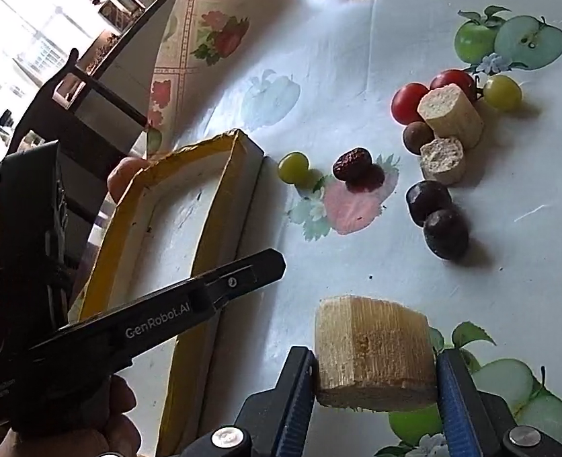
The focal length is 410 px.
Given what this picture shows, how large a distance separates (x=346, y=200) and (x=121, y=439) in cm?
21.4

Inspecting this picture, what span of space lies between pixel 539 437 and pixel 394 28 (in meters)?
0.363

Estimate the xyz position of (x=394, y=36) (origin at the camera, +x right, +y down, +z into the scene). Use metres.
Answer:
(0.095, -0.176, 0.338)

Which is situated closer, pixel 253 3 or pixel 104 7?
pixel 253 3

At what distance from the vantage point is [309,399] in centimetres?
10.5

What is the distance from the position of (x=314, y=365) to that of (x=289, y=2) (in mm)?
485

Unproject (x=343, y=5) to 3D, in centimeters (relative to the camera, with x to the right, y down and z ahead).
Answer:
(5.7, -24.3, 40.0)

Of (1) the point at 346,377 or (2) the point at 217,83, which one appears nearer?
(1) the point at 346,377

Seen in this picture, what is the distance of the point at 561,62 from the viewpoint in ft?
0.730

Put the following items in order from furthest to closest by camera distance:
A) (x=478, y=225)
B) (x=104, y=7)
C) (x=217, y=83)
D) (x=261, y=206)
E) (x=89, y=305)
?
(x=104, y=7) → (x=217, y=83) → (x=89, y=305) → (x=261, y=206) → (x=478, y=225)

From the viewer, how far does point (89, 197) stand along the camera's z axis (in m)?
1.303

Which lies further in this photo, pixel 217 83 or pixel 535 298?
pixel 217 83

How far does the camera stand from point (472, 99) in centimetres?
24.8

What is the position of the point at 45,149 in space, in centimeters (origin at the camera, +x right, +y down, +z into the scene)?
(-10.5, -3.5, 15.8)

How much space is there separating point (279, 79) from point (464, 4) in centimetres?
20.9

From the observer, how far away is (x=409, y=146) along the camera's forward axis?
0.868 feet

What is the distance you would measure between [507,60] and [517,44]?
18mm

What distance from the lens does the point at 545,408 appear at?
5.40 inches

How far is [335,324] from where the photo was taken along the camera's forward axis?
11.7 cm

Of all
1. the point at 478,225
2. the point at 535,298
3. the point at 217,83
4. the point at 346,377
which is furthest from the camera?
the point at 217,83

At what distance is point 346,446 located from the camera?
0.191m

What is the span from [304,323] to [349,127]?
16.7cm

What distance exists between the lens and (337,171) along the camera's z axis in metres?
0.300
